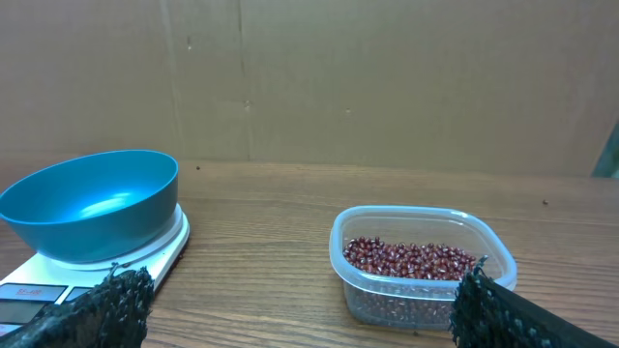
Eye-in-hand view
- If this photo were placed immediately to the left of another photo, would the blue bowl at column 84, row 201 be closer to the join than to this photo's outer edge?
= no
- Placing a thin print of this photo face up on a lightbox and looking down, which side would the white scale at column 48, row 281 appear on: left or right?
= left
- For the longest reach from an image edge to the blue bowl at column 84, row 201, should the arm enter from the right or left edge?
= right
